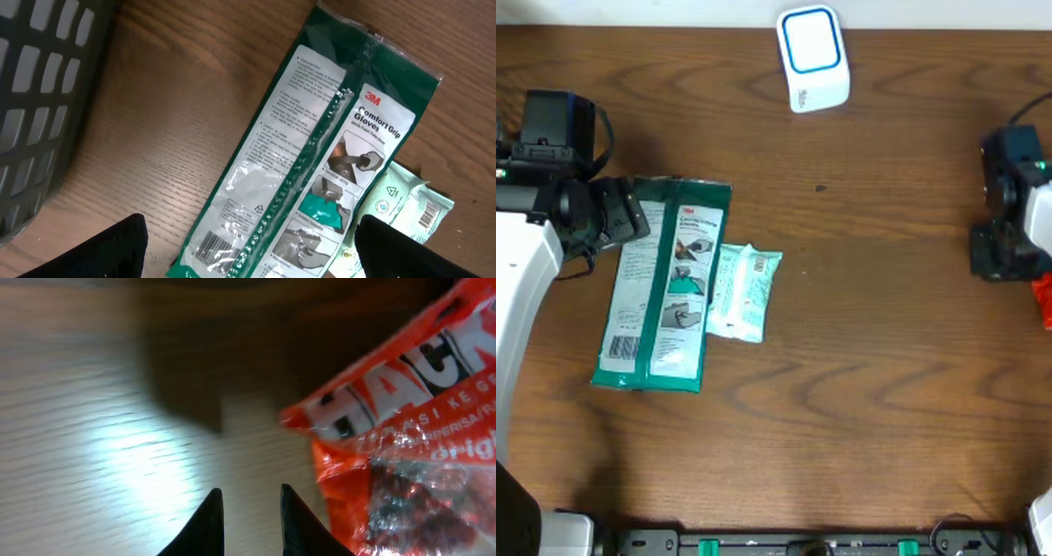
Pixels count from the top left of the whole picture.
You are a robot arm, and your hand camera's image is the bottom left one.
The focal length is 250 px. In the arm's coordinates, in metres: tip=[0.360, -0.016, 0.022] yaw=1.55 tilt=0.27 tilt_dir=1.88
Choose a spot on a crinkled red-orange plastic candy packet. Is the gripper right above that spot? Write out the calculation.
Crinkled red-orange plastic candy packet: at (399, 444)
Where the gripper would land: (229, 464)
Offset right in the picture: about 0.067 m
Offset up in the picture: about 0.018 m
Picture right, in the arm's axes = (cos(yaw), sin(yaw)) = (cos(1.55), sin(1.55)) = (0.021, 1.000)
Picture up, in the arm's axes = (-sin(yaw), cos(yaw)) = (-1.000, 0.021)
Move = offset right * picture right + offset up * picture up = 0.067 * (0.021, 1.000) + 0.018 * (-1.000, 0.021) = (-0.017, 0.067) m
New position = tip + move = (0.360, -0.016) + (-0.017, 0.067) = (0.343, 0.051) m
Length of the move = sqrt((-0.017)^2 + 0.067^2) = 0.069 m
Lined up (within 0.02 m)? 0.069 >= 0.02, so no
